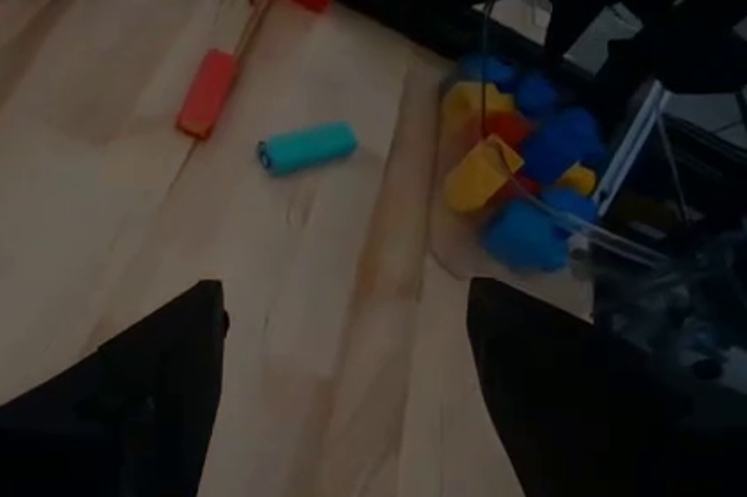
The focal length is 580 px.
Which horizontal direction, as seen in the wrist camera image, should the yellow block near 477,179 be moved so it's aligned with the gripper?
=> left
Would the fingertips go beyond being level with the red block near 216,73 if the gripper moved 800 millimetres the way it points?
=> yes
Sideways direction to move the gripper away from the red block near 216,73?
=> right
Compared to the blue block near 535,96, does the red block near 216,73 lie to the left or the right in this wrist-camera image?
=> left
